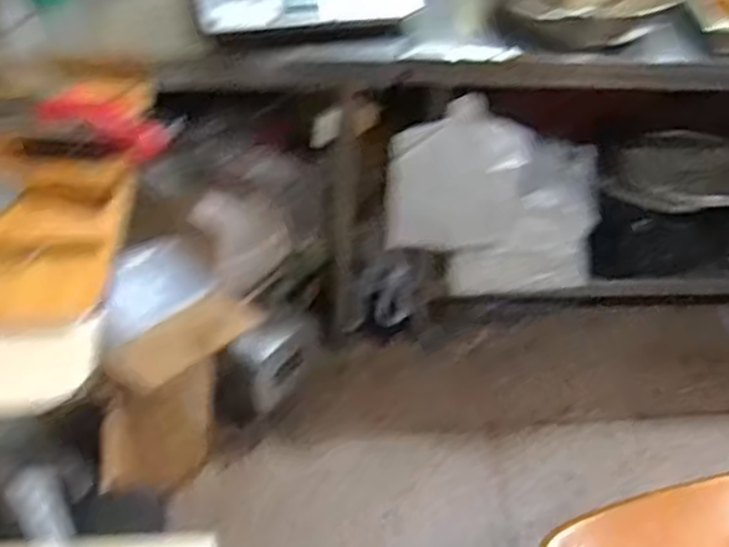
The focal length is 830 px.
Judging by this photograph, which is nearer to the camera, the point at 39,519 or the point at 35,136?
the point at 39,519

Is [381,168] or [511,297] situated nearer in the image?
[381,168]

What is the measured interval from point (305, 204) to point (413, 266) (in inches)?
11.94

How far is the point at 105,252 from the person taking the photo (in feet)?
3.48

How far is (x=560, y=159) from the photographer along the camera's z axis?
167.4 centimetres

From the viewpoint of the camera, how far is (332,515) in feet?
5.54

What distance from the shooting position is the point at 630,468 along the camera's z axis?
1.76 meters

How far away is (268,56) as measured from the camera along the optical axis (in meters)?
1.39

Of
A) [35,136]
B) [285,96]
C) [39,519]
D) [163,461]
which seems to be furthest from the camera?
[163,461]

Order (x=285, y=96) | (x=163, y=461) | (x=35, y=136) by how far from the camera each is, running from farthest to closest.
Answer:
(x=163, y=461)
(x=285, y=96)
(x=35, y=136)

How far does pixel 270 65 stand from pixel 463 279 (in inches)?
27.08

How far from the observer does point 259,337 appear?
66.77 inches

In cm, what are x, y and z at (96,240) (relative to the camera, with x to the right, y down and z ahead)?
(-32.3, -4.3, 106.3)

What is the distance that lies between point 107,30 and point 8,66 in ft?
1.74

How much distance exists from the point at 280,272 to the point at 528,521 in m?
0.72

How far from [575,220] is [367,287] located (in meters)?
0.48

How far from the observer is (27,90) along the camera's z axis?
3.659ft

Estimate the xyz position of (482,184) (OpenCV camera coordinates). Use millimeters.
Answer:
(251, -188, 1708)

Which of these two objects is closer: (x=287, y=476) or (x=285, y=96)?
(x=285, y=96)

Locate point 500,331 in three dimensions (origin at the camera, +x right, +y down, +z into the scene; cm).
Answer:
(33.1, 13.5, 195.8)

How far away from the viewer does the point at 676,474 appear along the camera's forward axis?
5.760 ft

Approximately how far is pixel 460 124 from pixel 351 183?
0.791ft

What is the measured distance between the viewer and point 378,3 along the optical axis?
130.8 cm
